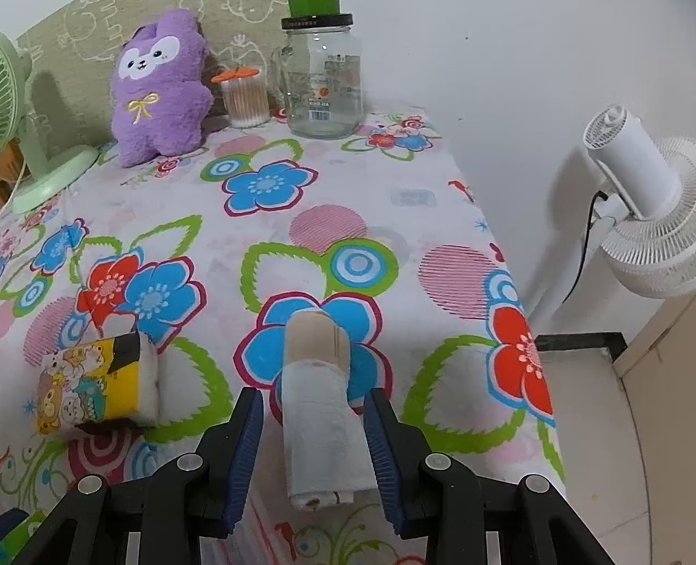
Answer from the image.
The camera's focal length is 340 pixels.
**distance camera the spot at pixel column 452, row 99**
around 436 mm

**Which is farther out, the spot at pixel column 171, row 322 or the spot at pixel column 363, row 202?**
the spot at pixel column 363, row 202

**How far does the camera sit from the spot at pixel column 588, row 261?**
around 446 mm

**What depth does the camera see the spot at pixel column 28, row 225 at?**
around 287 mm

**What is the Euclidean distance between the spot at pixel column 138, row 448 and the spot at pixel column 452, row 99?**
around 538 mm

